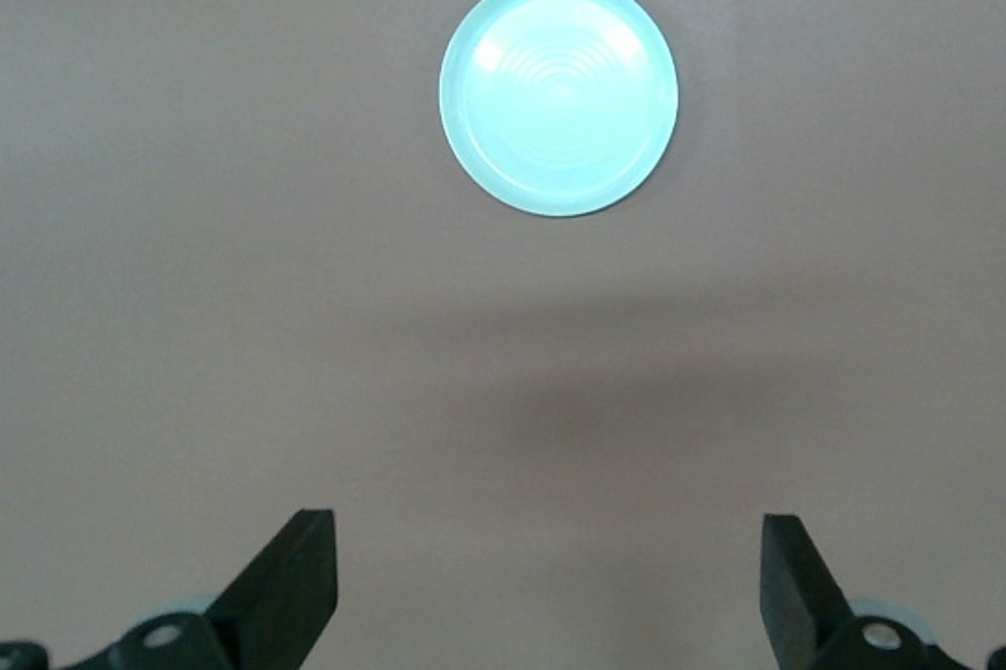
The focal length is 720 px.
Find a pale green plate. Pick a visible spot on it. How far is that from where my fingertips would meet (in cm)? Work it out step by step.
Where the fingertips would meet: pixel (551, 530), depth ≈ 16.4 cm
Pale green plate: pixel (559, 93), depth ≈ 56.6 cm
Ahead = object depth - fingertip depth = 56.6 - 16.4 = 40.2 cm
Right of the fingertips ≈ -1.8 cm
Down from the fingertips ≈ -19.0 cm
Straight-line distance = √(ahead² + right² + down²) = √(40.2² + (-1.8)² + (-19.0)²) = 44.5 cm
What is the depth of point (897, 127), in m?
0.562
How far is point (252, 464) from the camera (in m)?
0.635
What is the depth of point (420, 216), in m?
0.590
